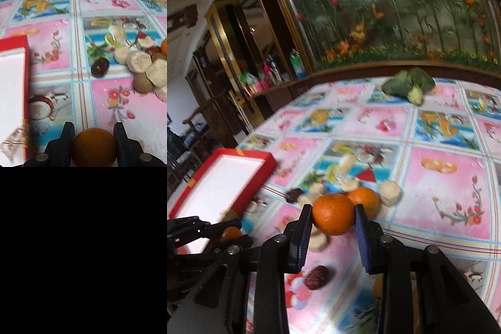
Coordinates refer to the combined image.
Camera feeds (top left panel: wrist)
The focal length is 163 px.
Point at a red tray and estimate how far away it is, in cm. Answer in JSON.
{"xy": [25, 64], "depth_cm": 16.6}
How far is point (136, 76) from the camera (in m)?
0.17
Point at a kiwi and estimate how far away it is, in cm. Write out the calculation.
Position in the image: (141, 81)
Endpoints: (135, 74), (147, 93)
Size in the image = sqrt((147 - 135)^2 + (93 - 74)^2) = 22 px
Actual size ≈ 2.4 cm
Distance from the camera = focal length * actual size / size in the image = 163 * 2.4 / 22 = 17.8 cm
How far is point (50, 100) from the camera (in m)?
0.17
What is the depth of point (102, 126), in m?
0.15
